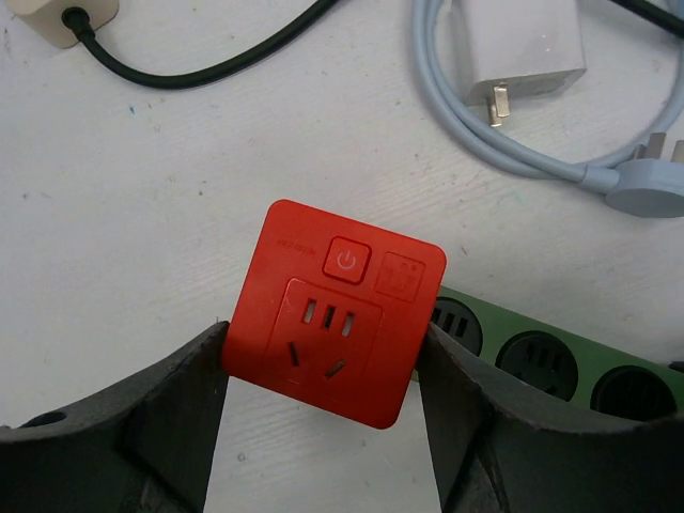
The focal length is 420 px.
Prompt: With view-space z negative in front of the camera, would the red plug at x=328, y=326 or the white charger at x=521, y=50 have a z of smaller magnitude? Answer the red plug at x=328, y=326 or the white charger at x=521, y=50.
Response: the red plug

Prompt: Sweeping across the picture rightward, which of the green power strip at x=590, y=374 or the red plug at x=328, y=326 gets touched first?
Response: the red plug

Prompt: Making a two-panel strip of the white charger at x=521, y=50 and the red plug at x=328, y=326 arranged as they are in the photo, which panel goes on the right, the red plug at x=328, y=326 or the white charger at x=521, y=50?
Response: the white charger

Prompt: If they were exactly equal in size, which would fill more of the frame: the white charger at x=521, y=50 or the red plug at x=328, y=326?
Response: the red plug

